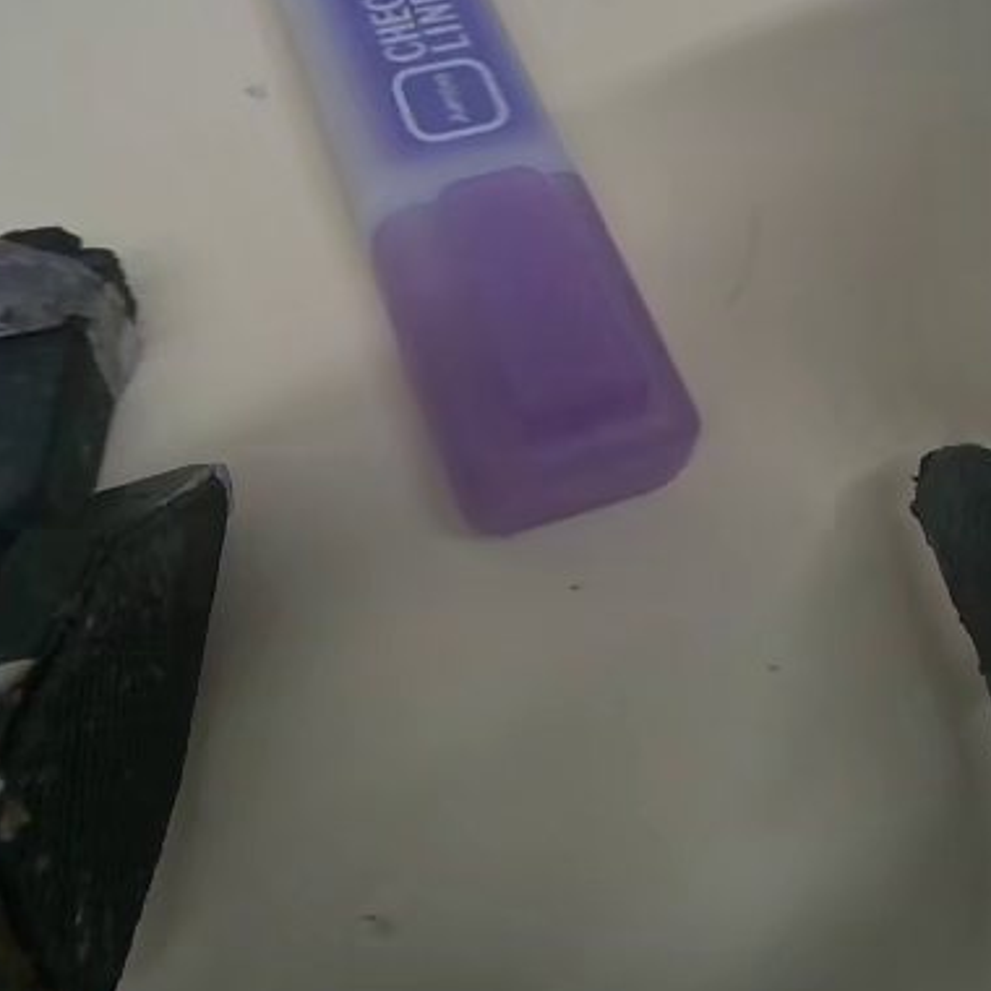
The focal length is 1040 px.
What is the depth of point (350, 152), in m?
0.123
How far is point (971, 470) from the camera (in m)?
0.093
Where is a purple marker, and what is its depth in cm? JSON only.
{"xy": [462, 157], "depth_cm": 11.8}
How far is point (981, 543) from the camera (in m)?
0.090
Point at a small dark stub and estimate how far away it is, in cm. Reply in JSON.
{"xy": [3, 415], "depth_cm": 10.2}
